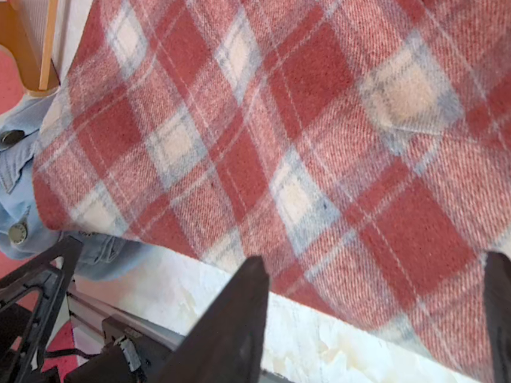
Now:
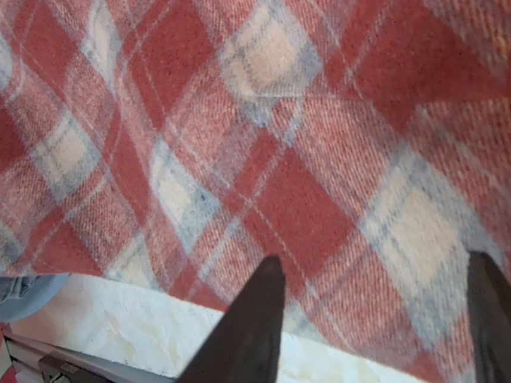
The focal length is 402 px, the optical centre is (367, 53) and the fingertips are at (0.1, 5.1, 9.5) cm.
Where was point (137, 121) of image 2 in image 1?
[270, 129]
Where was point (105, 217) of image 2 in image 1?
[201, 210]
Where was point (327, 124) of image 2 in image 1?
[463, 164]
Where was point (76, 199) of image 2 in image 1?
[179, 189]
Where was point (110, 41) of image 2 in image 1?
[251, 55]
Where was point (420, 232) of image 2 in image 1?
out of view
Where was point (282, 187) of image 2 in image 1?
[404, 210]
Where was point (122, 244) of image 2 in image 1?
[216, 237]
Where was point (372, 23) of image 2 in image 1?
out of view
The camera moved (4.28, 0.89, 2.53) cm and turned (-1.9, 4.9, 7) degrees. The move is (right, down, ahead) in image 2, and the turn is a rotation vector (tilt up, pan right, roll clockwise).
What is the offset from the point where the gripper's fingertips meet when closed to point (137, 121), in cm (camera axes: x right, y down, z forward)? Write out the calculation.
In image 1: (270, 129)
Lens distortion: small
With the camera's turn undone = (270, 129) rotated by (1.9, -4.9, -7) degrees = (243, 130)
Parallax in x = 243 - 137 = 106 px
Pixels from centre = 243 - 367 = -124 px
Depth = (focal length × move right - pixels from centre × move ahead) / parallax = (402 × 4.28 - (-124) × 2.53) / 106 = (1720.56 - (-313.72)) / 106 = 2034.28 / 106 = 19.2 cm
Right of the camera = (x - centre x) × depth / focal length = (137 - 367) × 19.2 / 402 = -11.0 cm
Down from the camera = (y - centre y) × depth / focal length = (121 - 53) × 19.2 / 402 = 3.2 cm
Offset = (right, down, depth) - fingertips = (-11.0, 3.2, 19.2) - (0.1, 5.1, 9.5) = (-11.1, -1.9, 9.7) cm
Would closing now pinch that exact spot? no
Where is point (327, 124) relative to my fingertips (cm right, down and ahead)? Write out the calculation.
In image 1: (463, 164)
Lens distortion: small
With the camera's turn undone = (463, 164) rotated by (1.9, -4.9, -7) degrees = (438, 138)
Parallax in x = 438 - 327 = 111 px
Pixels from centre = 438 - 367 = 71 px
Depth = (focal length × move right - pixels from centre × move ahead) / parallax = (402 × 4.28 - 71 × 2.53) / 111 = (1720.56 - 179.63) / 111 = 1540.93 / 111 = 13.9 cm
Right of the camera ≈ -1.4 cm
Down from the camera ≈ 2.3 cm
Offset = (right, down, depth) - fingertips = (-1.4, 2.3, 13.9) - (0.1, 5.1, 9.5) = (-1.5, -2.8, 4.4) cm
Would closing now pinch that exact spot? no
